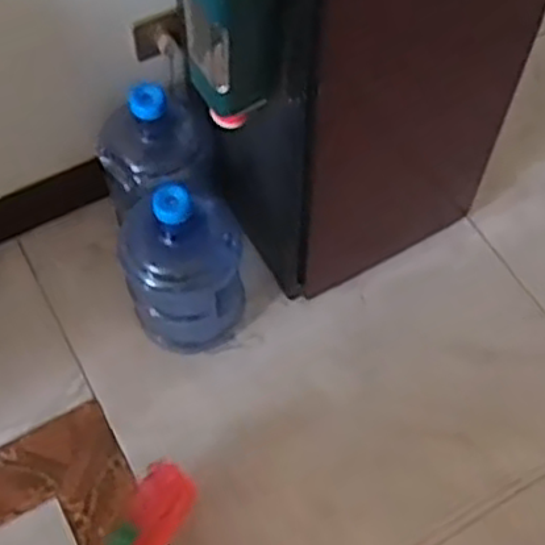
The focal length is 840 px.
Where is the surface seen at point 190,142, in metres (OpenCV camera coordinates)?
(-0.140, -0.220, 1.422)

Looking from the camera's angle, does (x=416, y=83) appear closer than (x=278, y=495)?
Yes

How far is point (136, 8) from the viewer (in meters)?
1.37

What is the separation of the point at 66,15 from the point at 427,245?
0.78 meters

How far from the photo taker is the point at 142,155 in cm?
139.1

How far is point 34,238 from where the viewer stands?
5.291 feet

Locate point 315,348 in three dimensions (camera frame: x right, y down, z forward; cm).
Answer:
(7.8, 13.7, 152.5)

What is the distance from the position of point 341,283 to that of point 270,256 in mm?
149

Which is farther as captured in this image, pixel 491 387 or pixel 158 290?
pixel 491 387

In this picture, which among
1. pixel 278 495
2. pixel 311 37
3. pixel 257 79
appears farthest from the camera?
pixel 278 495

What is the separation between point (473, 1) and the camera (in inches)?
44.66

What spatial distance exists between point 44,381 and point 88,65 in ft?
1.85

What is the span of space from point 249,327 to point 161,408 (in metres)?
0.22

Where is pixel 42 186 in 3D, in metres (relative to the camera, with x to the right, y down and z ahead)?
(-0.426, -0.160, 1.559)

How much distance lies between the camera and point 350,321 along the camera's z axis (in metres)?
1.55

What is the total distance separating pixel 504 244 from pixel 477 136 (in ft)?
1.02

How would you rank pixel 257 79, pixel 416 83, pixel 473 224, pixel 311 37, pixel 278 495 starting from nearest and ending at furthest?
1. pixel 311 37
2. pixel 257 79
3. pixel 416 83
4. pixel 278 495
5. pixel 473 224

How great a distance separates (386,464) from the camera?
144.1 centimetres

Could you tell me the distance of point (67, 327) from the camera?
60.80 inches

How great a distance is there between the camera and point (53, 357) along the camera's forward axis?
1.53 metres

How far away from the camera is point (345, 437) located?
1460mm

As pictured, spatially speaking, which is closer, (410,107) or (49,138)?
(410,107)

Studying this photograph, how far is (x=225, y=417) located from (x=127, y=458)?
0.18 m
